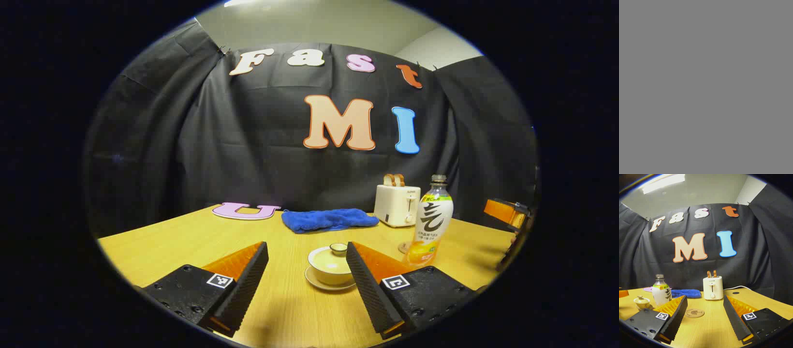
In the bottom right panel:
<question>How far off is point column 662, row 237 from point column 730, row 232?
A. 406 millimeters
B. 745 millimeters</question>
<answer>B</answer>
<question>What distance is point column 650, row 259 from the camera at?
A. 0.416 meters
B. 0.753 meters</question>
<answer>B</answer>
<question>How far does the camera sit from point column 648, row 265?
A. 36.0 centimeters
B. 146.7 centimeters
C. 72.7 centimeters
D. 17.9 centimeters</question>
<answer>C</answer>
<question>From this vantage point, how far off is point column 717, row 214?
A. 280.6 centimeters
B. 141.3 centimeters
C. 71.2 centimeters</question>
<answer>C</answer>
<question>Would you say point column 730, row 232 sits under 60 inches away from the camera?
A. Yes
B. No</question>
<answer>A</answer>
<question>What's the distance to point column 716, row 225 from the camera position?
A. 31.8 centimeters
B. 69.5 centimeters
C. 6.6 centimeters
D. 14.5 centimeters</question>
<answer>B</answer>
